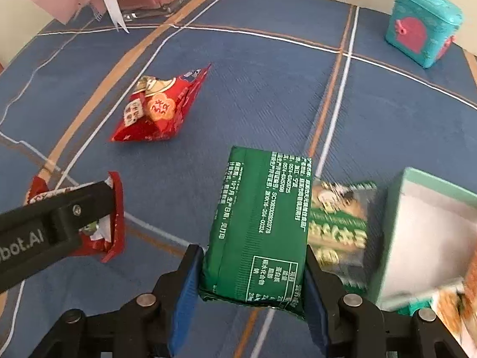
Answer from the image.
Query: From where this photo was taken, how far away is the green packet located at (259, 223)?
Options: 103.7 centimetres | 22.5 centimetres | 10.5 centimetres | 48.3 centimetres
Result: 10.5 centimetres
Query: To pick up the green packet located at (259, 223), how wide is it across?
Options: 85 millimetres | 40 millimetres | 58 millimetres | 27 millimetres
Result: 40 millimetres
